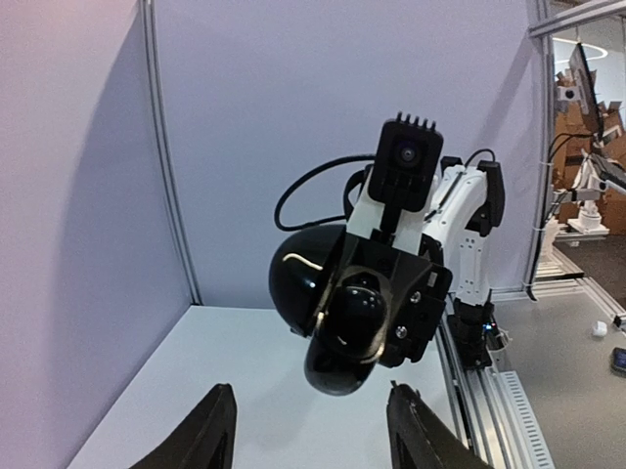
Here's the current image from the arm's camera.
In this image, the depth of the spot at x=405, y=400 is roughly 3 inches.
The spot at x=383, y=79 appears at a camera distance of 29 inches.
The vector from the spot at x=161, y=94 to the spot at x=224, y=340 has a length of 27 inches.
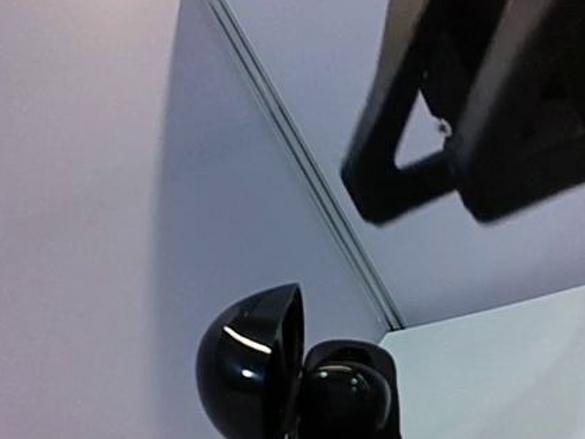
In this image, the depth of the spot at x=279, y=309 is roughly 4 inches.
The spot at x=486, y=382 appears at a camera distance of 24 inches.
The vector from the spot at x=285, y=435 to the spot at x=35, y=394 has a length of 22 inches.
